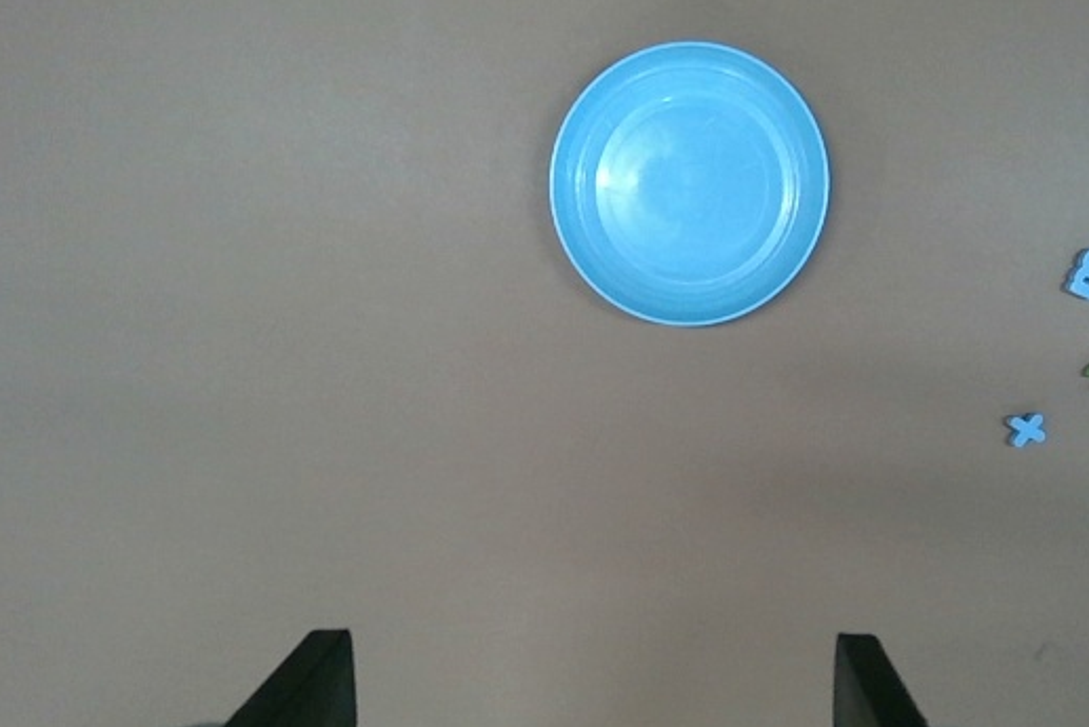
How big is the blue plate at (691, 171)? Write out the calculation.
True span ≈ 19.9 cm
Edge pixels: (689, 43), (689, 325)
Span in the image = 325 − 43 = 282 px
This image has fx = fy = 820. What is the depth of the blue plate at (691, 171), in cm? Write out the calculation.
Depth = focal length × true span ÷ span in the image = 820 × 19.9 ÷ 282 = 57.9 cm
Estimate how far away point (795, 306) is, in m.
0.620
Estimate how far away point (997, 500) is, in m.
0.641
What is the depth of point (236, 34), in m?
0.599
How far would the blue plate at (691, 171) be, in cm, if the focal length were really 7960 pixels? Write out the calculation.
Depth = focal length × true span ÷ span in the image = 7960 × 19.9 ÷ 282 = 561.7 cm
